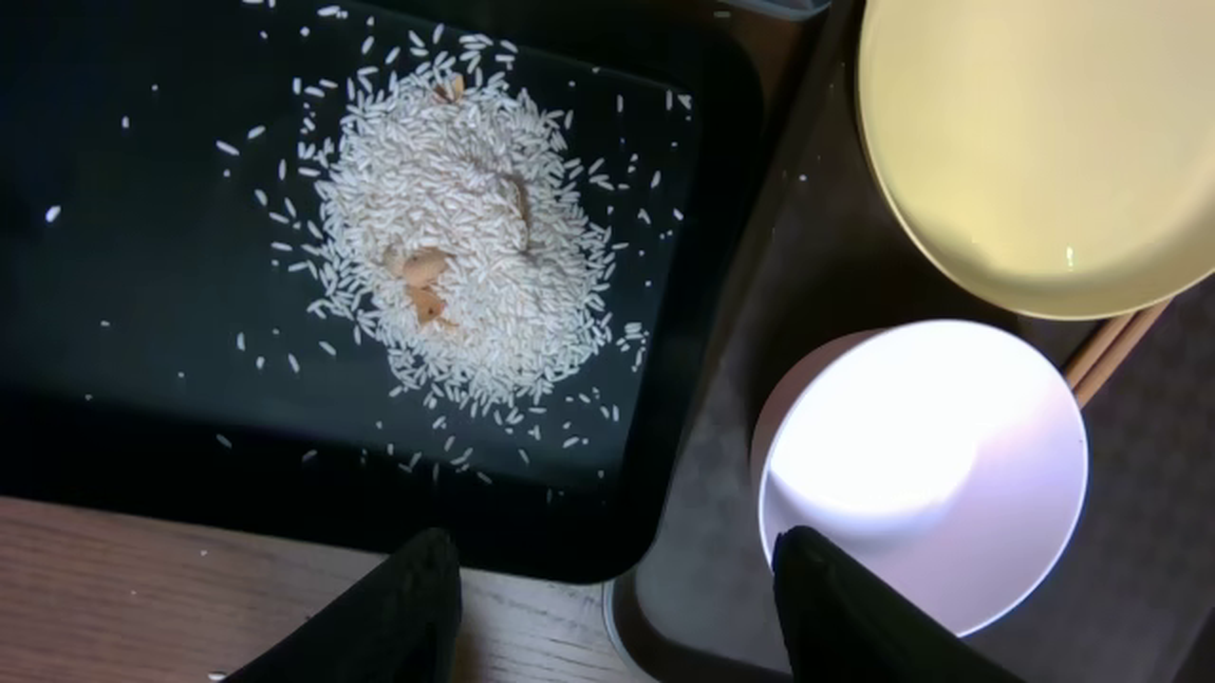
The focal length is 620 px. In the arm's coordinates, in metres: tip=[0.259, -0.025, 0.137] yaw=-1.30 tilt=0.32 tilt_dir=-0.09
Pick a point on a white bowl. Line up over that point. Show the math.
White bowl: pixel (921, 444)
Spot straight below the gripper: (565, 372)
Offset right in the image: about 0.148 m
Offset up in the image: about -0.033 m
Image right, in the arm's axes = (cos(yaw), sin(yaw)) = (cos(-1.30), sin(-1.30)) = (0.267, -0.964)
Image up, in the arm's axes = (-sin(yaw), cos(yaw)) = (0.964, 0.267)
Move = offset right * image right + offset up * image up = 0.148 * (0.267, -0.964) + (-0.033) * (0.964, 0.267) = (0.008, -0.151) m
Goal = tip + move = (0.259, -0.025) + (0.008, -0.151) = (0.267, -0.176) m
Length of the move = sqrt(0.008^2 + (-0.151)^2) = 0.151 m
Lined up to begin with (within 0.02 m)? 0.151 >= 0.02, so no
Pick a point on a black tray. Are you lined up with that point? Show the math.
Black tray: pixel (149, 258)
Spot straight below the gripper: (565, 372)
Offset right in the image: about -0.146 m
Offset up in the image: about 0.041 m
Image right, in the arm's axes = (cos(yaw), sin(yaw)) = (cos(-1.30), sin(-1.30)) = (0.267, -0.964)
Image up, in the arm's axes = (-sin(yaw), cos(yaw)) = (0.964, 0.267)
Move = offset right * image right + offset up * image up = -0.146 * (0.267, -0.964) + 0.041 * (0.964, 0.267) = (0.001, 0.152) m
Goal = tip + move = (0.259, -0.025) + (0.001, 0.152) = (0.260, 0.127) m
Length of the move = sqrt(0.001^2 + 0.152^2) = 0.152 m
Lined up (within 0.02 m)? 0.152 >= 0.02, so no
